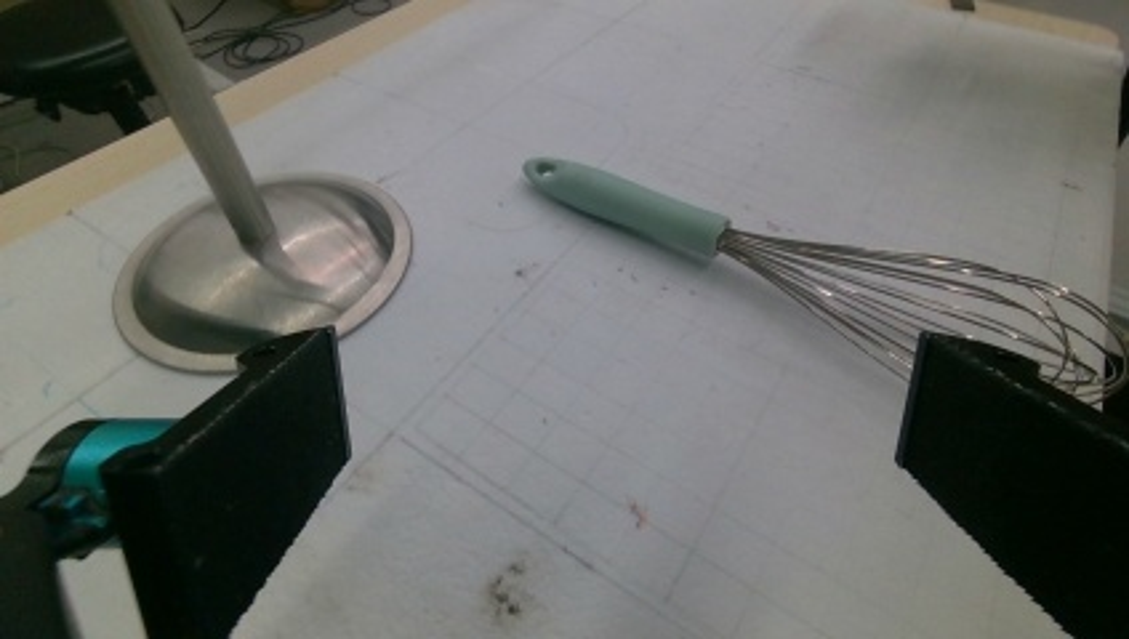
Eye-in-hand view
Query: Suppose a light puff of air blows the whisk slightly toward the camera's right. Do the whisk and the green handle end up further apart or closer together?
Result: further apart
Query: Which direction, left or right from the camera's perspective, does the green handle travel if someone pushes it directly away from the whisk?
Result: left
